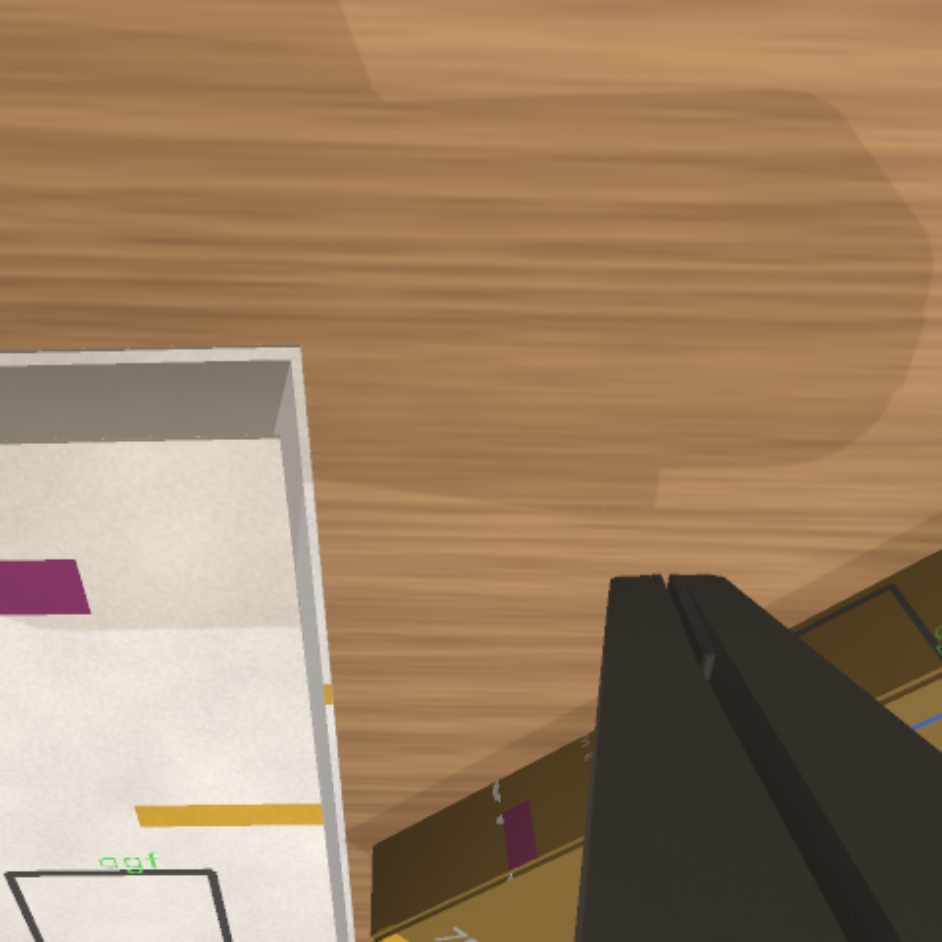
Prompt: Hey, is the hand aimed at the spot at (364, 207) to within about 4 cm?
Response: No.

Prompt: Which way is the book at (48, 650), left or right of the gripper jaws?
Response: Should be left.

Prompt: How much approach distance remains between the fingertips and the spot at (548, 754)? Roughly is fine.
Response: About 2 cm.

